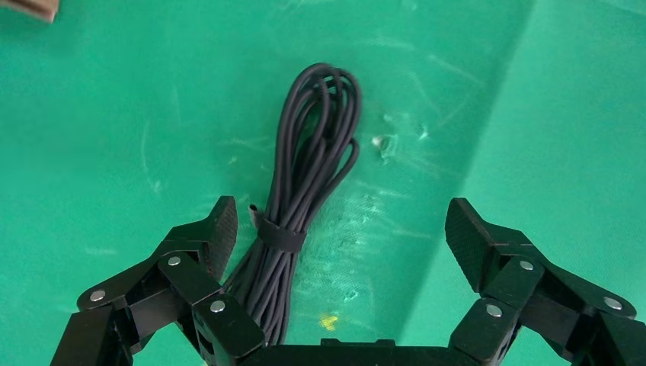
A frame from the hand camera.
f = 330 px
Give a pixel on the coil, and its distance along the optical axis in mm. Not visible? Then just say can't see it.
305,191, 176 mm

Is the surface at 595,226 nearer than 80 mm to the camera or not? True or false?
false

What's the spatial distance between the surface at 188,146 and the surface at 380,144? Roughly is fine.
about 111 mm

